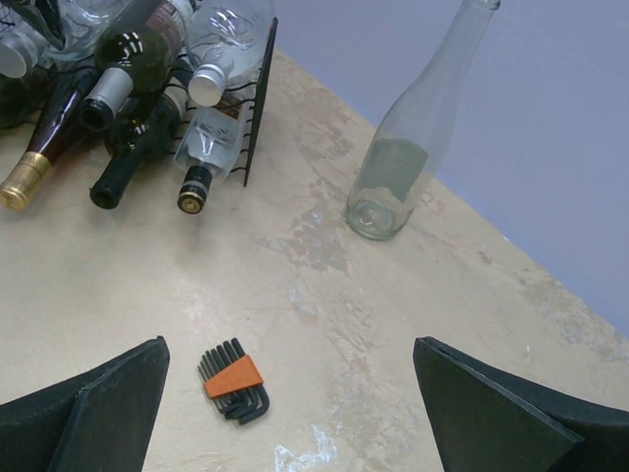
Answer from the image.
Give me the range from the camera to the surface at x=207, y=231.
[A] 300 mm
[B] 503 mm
[B] 503 mm
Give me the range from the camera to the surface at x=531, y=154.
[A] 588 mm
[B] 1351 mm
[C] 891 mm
[A] 588 mm
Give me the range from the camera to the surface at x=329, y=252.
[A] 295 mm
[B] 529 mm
[B] 529 mm
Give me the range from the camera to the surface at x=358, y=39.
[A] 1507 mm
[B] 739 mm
[B] 739 mm
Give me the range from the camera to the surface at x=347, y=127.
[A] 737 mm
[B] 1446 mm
[A] 737 mm
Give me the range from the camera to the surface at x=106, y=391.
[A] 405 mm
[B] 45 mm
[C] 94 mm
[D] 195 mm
[C] 94 mm
